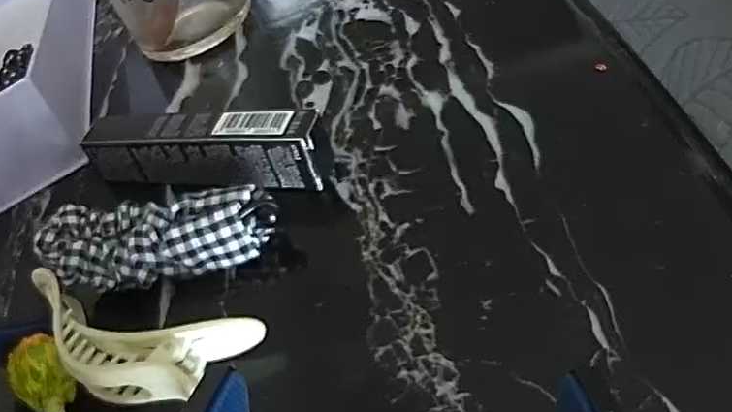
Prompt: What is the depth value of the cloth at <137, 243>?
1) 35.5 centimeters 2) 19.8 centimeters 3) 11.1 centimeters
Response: 2

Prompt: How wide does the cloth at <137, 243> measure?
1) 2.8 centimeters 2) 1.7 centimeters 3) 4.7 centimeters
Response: 1

